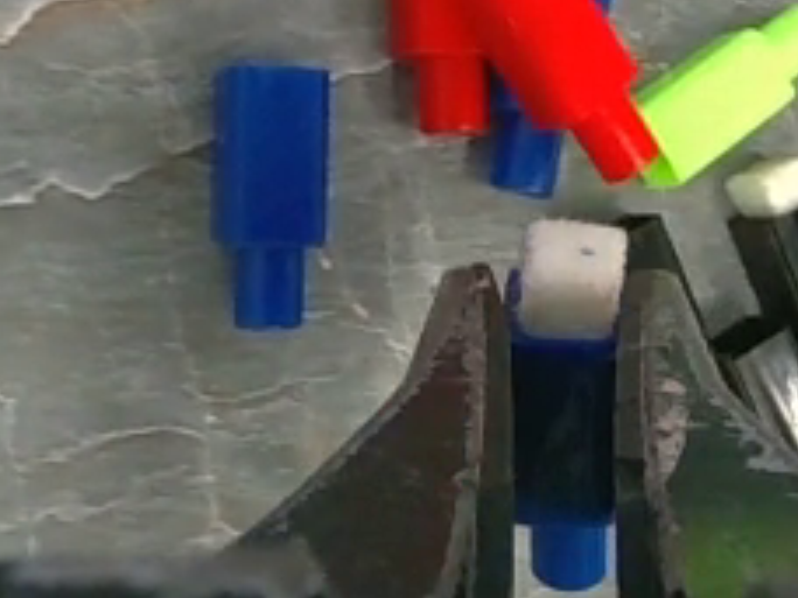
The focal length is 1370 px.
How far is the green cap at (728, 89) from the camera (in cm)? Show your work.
Actual span ≈ 1.4 cm
Endpoints: (700, 49), (755, 129)
Span in the image = √((755 - 700)² + (129 - 49)²) = 97 px
Distance from the camera = focal length · actual span / span in the image = 1370 · 1.4 / 97 = 19.8 cm
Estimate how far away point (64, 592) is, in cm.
3.5
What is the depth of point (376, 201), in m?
0.186
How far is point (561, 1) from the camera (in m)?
0.173
